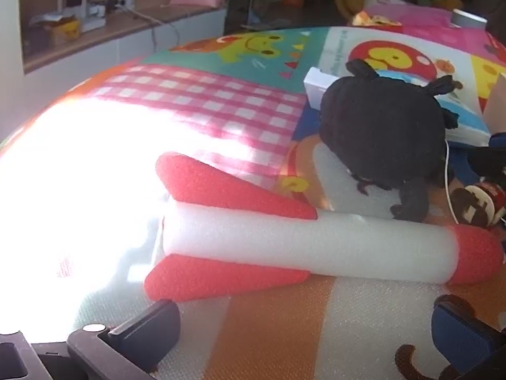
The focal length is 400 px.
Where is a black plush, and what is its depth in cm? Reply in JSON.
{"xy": [382, 139], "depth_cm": 23.8}
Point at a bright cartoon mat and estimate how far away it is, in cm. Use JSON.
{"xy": [250, 368], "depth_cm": 14.4}
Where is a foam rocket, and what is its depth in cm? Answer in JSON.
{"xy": [303, 242], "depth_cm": 16.8}
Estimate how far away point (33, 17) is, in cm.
125.3
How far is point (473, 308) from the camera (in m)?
0.185
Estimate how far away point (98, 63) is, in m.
1.516
